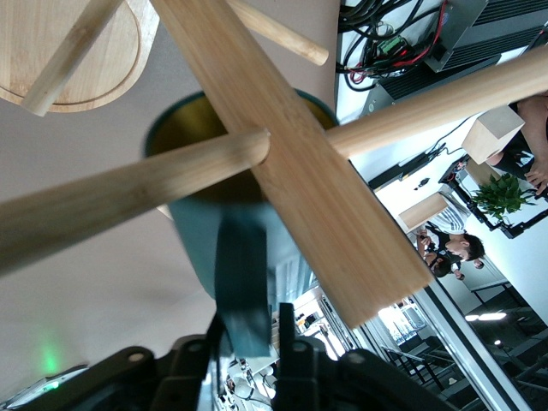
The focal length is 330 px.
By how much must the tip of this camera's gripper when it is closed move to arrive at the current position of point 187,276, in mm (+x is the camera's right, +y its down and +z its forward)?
(-227, 119, 722)

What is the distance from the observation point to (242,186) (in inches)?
4.23

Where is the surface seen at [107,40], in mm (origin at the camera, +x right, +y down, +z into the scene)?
(-141, -140, 273)

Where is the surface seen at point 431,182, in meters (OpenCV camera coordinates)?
(0.687, -0.118, 1.471)

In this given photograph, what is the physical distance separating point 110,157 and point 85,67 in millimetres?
132

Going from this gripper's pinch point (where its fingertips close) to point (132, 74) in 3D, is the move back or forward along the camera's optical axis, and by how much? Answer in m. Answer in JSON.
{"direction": "forward", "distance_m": 0.144}

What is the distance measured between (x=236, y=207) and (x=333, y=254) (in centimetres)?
4.0

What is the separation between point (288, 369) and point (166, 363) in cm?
4.4

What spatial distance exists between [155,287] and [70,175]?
0.501 meters

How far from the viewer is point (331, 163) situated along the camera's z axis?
8.6 centimetres

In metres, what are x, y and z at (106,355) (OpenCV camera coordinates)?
(-0.586, 0.505, 1.133)

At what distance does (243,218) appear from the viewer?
108mm

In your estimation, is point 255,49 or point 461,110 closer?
point 461,110

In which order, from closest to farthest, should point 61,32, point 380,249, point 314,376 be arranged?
point 380,249 < point 314,376 < point 61,32

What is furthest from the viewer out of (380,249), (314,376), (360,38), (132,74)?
(360,38)

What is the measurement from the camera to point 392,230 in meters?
0.078

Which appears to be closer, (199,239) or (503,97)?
(503,97)

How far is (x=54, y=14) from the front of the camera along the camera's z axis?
240mm

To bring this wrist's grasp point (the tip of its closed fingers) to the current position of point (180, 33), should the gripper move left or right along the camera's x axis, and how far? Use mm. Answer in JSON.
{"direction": "left", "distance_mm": 23}

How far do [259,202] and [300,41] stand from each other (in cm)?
11.3

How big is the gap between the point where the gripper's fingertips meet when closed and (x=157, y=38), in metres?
0.277

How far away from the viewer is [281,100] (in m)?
0.094

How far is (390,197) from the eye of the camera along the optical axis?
1304mm

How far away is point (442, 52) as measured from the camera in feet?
1.650

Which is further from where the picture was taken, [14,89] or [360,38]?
[360,38]

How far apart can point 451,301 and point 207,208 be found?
0.519m

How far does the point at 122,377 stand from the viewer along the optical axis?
100mm
